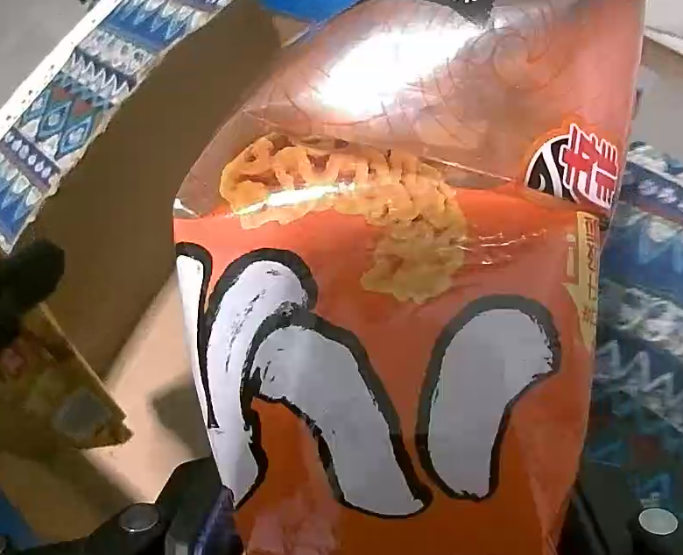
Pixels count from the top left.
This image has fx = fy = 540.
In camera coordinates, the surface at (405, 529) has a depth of 6.5 cm.
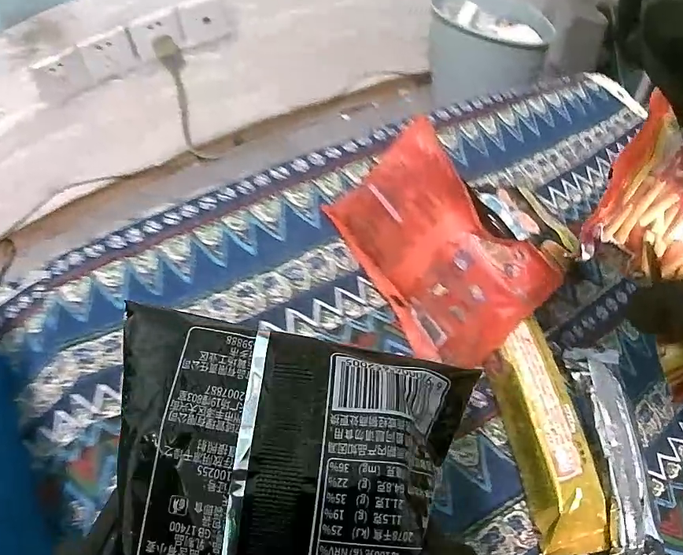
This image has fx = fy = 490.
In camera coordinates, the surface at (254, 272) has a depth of 31.8 cm.
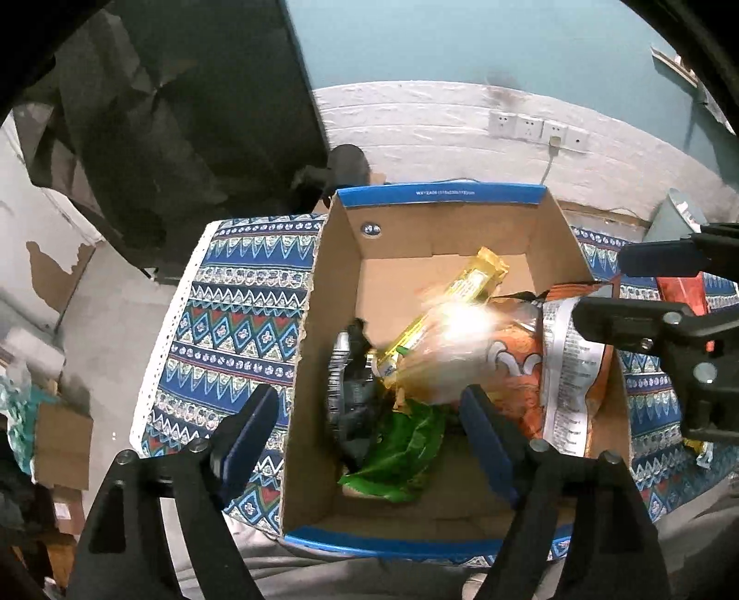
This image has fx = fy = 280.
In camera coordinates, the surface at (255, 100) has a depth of 43.2 cm.
